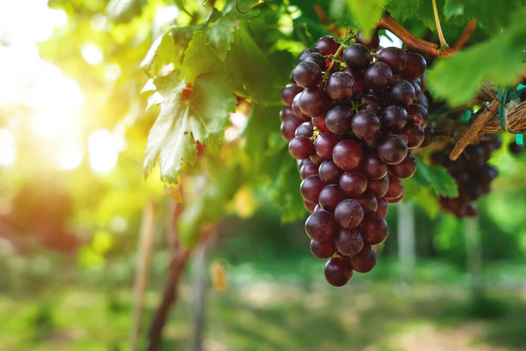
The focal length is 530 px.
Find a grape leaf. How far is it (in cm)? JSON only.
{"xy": [188, 121], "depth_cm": 43.1}
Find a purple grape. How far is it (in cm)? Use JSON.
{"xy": [347, 154], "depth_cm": 38.1}
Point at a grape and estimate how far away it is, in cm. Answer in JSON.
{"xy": [340, 87], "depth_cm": 37.8}
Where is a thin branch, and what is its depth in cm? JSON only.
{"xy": [413, 39], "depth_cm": 40.0}
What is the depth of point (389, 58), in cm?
39.5
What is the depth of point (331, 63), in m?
0.394
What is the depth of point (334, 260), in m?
0.402
